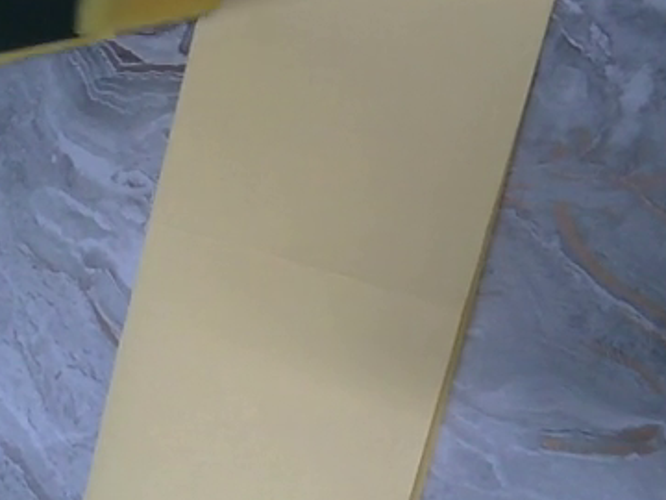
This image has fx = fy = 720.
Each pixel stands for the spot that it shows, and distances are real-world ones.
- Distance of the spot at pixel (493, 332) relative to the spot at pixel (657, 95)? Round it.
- 2 inches
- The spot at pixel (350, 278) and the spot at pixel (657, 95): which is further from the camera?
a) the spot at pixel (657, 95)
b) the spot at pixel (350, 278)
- b
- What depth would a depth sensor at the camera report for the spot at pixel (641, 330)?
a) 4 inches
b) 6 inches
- b
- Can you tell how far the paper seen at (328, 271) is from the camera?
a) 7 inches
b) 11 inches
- a
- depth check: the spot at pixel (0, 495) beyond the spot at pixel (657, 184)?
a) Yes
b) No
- a
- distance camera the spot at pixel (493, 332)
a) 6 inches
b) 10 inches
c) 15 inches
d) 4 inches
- a
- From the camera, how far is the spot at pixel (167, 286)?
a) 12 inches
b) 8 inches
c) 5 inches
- b
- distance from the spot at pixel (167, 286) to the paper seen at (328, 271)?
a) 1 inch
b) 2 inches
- b
